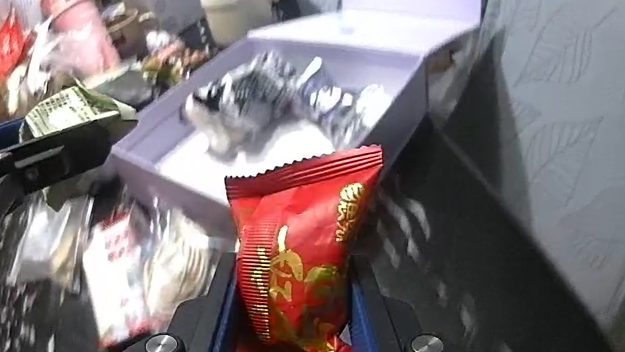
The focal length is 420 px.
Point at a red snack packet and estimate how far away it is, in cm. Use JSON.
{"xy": [303, 242], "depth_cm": 10.5}
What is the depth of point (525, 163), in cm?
49.6
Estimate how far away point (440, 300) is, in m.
0.242
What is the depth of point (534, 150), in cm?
48.3
